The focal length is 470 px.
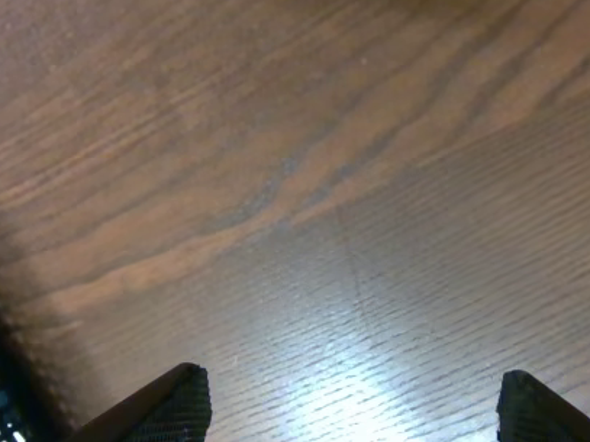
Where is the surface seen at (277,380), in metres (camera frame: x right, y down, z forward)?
(-0.009, 0.092, 0.273)

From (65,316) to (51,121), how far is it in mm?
114

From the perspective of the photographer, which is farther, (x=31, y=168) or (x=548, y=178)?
(x=31, y=168)

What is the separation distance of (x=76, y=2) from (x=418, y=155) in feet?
0.65

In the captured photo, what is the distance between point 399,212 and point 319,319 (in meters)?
0.07

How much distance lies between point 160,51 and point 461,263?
0.20 metres

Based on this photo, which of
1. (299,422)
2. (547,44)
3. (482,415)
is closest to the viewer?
(547,44)

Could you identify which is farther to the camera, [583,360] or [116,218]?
[116,218]

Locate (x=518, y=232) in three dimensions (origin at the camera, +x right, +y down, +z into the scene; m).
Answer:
(0.116, 0.006, 0.233)

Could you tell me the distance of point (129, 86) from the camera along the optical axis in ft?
0.87

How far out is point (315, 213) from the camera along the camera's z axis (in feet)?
0.83

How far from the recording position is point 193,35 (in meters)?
0.26

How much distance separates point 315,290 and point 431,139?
0.10 metres

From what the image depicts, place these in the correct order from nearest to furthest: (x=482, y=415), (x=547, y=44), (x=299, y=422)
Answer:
(x=547, y=44) → (x=482, y=415) → (x=299, y=422)

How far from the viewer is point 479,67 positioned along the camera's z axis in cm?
22.6

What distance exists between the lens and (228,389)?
0.921 ft

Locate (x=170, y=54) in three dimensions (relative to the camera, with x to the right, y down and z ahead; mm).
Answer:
(-65, -88, 259)

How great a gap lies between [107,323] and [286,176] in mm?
140

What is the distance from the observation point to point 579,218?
0.23 m

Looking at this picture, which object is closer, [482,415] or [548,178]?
[548,178]

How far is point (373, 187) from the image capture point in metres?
0.25

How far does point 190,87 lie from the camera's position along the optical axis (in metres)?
0.26

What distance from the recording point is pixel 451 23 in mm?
226
